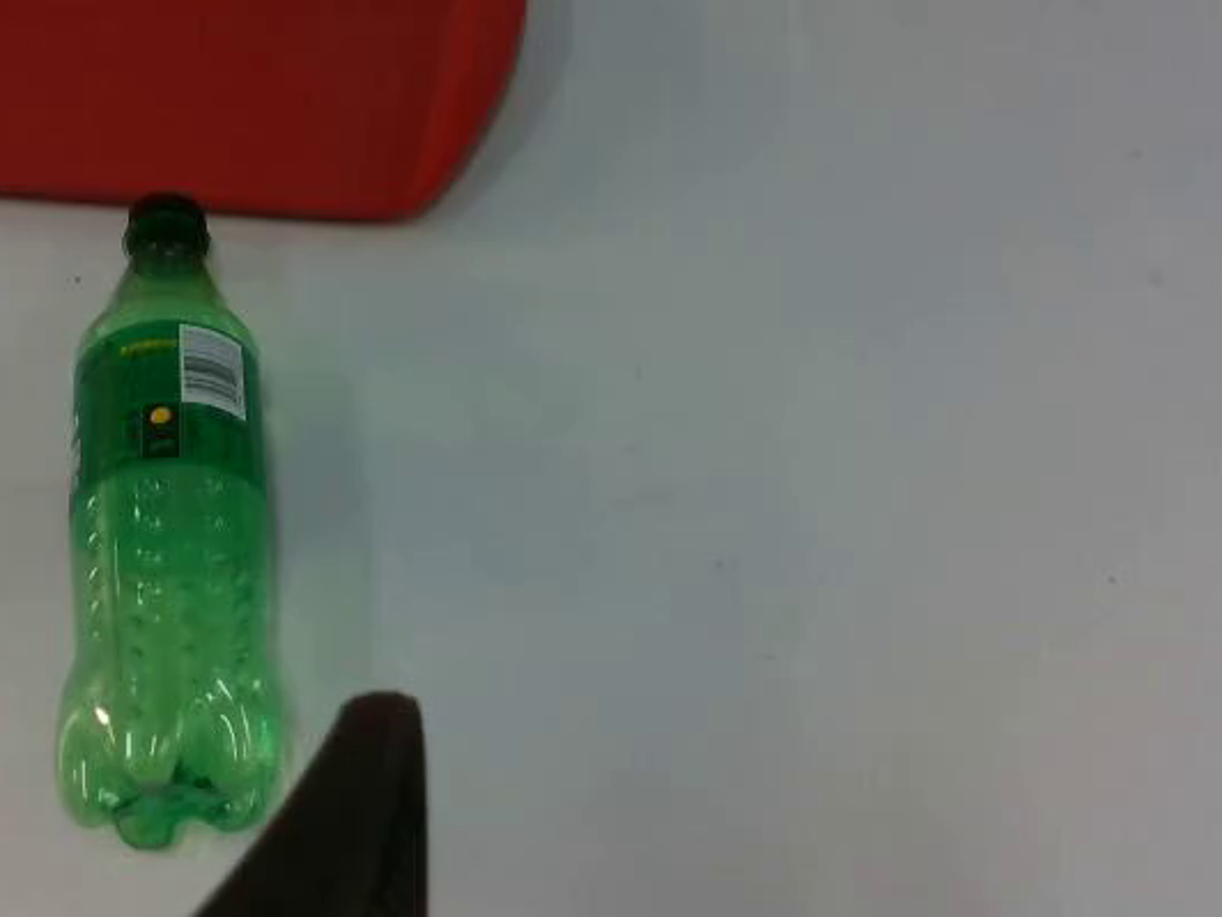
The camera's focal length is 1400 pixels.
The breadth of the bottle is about 2 inches.
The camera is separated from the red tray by 26 inches.
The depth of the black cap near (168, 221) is 20 inches.
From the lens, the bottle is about 15 inches away.
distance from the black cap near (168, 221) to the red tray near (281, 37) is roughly 7 inches
